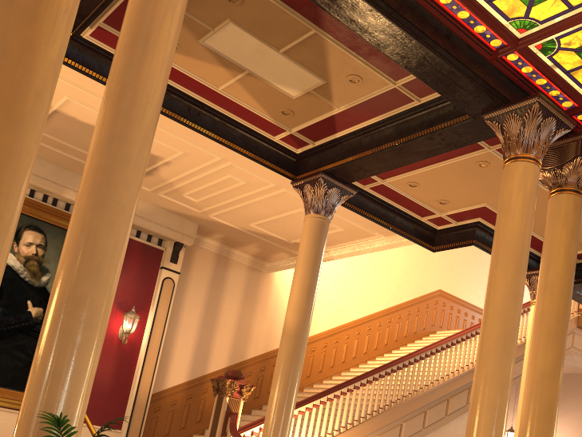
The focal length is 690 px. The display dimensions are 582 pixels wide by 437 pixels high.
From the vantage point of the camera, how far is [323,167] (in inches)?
368

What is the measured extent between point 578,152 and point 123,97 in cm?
490

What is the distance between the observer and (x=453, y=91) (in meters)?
7.10

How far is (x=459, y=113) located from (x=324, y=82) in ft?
4.92

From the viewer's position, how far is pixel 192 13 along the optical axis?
7308mm

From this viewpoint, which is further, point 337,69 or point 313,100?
point 313,100

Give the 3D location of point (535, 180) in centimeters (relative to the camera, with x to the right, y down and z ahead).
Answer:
(237, -35, 687)

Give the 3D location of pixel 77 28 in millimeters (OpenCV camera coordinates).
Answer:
(-2163, -1864, 7452)

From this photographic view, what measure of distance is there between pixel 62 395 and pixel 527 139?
16.7 ft

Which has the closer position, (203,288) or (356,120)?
(356,120)

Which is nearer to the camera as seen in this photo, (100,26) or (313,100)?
(100,26)

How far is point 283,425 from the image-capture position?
27.6 ft

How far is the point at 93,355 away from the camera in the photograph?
390 centimetres

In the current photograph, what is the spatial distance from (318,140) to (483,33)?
2.97 metres

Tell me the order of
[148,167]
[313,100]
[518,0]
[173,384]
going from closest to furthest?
[518,0], [313,100], [148,167], [173,384]

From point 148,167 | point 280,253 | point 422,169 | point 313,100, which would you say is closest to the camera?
point 313,100

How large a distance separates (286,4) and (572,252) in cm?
376

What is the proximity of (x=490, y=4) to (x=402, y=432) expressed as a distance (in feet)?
24.8

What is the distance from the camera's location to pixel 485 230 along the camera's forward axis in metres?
10.8

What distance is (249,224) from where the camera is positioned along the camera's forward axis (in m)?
13.0

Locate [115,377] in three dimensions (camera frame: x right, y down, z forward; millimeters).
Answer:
(-3139, 2846, 12290)

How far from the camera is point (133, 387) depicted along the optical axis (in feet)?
40.7

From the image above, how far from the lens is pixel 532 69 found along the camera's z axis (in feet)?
23.0
